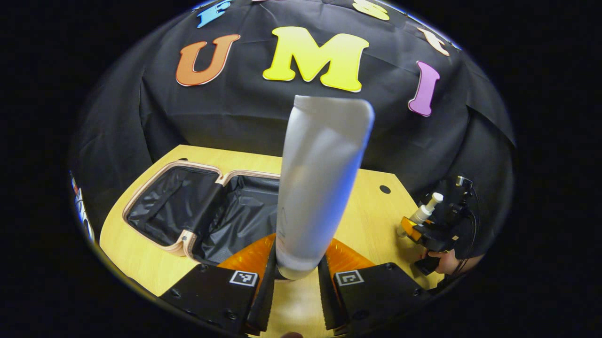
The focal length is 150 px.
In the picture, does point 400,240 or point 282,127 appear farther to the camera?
point 282,127

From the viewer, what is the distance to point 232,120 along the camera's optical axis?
1.593 ft

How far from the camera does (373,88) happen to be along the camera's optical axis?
0.397 meters

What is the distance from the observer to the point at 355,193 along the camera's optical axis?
19.15 inches

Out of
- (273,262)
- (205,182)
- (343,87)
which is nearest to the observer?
(273,262)

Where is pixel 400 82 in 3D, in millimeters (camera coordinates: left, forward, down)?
(-370, 361, -372)

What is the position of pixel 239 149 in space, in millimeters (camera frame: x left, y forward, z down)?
(248, 563, -98)

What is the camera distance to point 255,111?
1.536ft

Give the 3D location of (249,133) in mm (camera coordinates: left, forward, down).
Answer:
(191, 519, -161)

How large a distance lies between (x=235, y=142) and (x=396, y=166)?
717mm

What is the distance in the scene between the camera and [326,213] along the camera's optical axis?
64 millimetres

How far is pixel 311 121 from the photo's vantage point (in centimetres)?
5.6

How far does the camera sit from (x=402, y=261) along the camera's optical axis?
0.260 metres

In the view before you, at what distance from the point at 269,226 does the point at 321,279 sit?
10.07 inches

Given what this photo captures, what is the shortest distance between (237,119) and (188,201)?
0.367 meters

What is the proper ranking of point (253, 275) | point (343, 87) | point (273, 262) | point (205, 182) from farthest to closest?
1. point (343, 87)
2. point (205, 182)
3. point (273, 262)
4. point (253, 275)

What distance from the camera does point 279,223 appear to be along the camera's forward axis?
0.269 ft

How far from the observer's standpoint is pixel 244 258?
8.6cm

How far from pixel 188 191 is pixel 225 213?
0.386ft

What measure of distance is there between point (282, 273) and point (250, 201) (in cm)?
26.9

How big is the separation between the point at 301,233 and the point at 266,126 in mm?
500

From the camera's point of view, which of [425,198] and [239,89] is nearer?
[239,89]

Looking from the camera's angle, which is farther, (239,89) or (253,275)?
(239,89)
